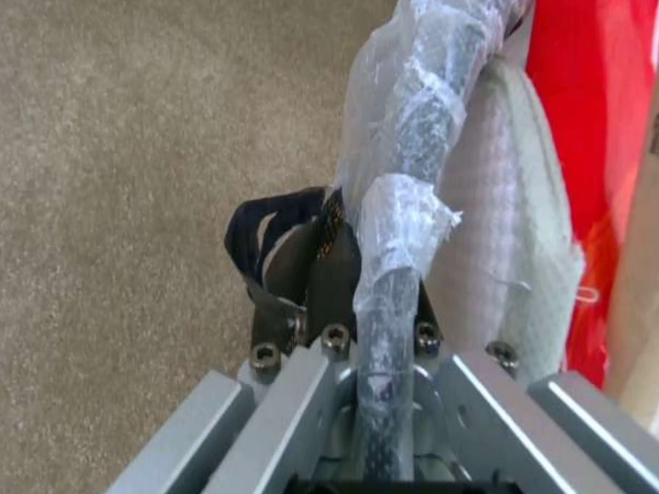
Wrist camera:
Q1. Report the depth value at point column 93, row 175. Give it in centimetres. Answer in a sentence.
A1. From where the picture was taken, point column 93, row 175 is about 39.0 centimeters away.

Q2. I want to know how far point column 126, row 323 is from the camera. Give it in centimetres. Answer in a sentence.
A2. The distance from the camera to point column 126, row 323 comes out to 35.9 centimeters.

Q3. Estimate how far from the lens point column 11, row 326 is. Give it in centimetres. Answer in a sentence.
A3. Seen from the camera, point column 11, row 326 lies at a depth of 31.5 centimeters.

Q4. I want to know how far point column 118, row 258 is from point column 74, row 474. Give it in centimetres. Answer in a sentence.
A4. The real-world distance between point column 118, row 258 and point column 74, row 474 is approximately 16.0 centimeters.

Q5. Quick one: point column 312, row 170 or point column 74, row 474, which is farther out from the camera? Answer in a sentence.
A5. Of point column 74, row 474 and point column 312, row 170, the one sitting further away is point column 312, row 170.

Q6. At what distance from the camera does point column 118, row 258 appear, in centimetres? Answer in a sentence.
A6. The picture puts point column 118, row 258 at a depth of 37.5 centimeters.

